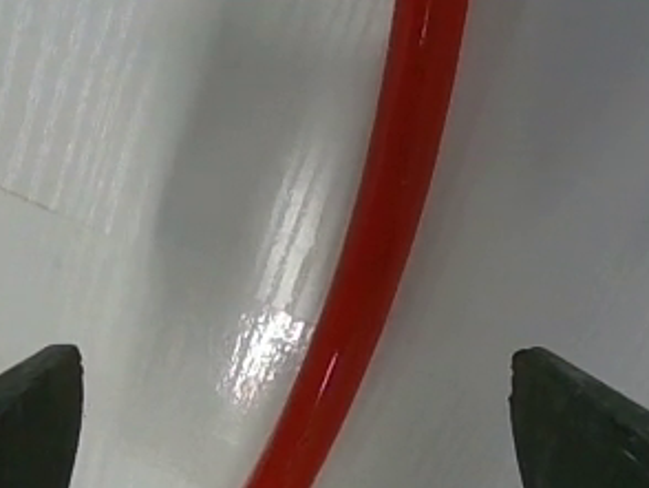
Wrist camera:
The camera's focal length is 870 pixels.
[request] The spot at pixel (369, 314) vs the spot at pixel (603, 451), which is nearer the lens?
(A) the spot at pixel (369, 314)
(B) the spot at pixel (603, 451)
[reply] (B) the spot at pixel (603, 451)
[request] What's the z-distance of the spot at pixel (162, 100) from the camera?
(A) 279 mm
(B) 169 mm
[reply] (B) 169 mm
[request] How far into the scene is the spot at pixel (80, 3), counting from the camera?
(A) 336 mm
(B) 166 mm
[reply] (B) 166 mm
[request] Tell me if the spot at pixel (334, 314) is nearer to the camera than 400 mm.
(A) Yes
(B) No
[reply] (A) Yes
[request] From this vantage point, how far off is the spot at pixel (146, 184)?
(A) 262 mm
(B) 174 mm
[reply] (B) 174 mm
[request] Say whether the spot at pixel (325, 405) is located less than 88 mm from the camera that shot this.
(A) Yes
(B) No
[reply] (B) No
